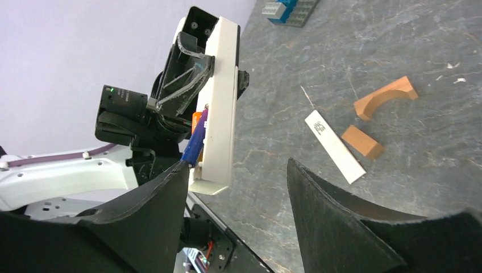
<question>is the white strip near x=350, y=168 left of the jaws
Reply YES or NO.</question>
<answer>NO</answer>
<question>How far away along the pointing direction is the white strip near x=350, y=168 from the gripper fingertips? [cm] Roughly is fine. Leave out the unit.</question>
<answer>11</answer>
